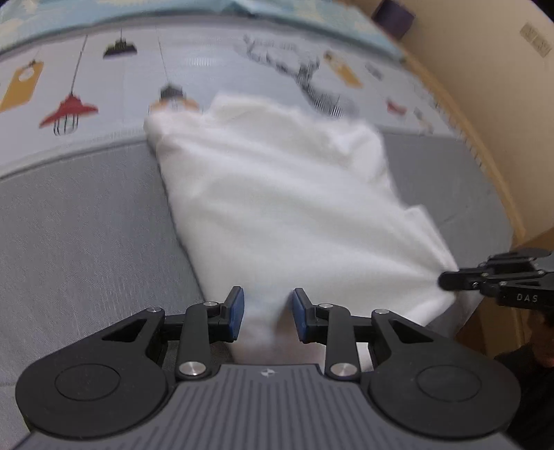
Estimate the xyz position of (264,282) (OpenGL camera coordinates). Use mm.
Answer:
(-4, -33, -164)

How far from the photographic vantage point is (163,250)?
196 mm

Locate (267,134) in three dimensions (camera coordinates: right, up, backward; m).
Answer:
(-0.003, 0.090, -0.228)

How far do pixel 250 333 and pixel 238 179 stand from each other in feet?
0.356

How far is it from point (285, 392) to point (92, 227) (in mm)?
202

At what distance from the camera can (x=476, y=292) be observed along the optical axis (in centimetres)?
33.7

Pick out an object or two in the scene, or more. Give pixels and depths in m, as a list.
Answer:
- small white garment (277, 208): 0.184 m

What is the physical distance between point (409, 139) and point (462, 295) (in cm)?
32.3

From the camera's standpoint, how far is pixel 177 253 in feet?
0.652

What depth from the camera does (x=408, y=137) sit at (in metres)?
0.453

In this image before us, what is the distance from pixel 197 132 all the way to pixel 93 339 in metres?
0.188

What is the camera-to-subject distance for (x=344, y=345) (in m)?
0.072

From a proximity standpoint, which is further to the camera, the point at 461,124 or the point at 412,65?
the point at 412,65

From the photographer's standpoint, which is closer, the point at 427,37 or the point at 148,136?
the point at 148,136

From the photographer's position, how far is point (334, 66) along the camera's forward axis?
478 mm

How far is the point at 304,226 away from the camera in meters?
0.183

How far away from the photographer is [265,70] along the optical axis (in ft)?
1.205

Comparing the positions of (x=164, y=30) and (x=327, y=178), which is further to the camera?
(x=164, y=30)
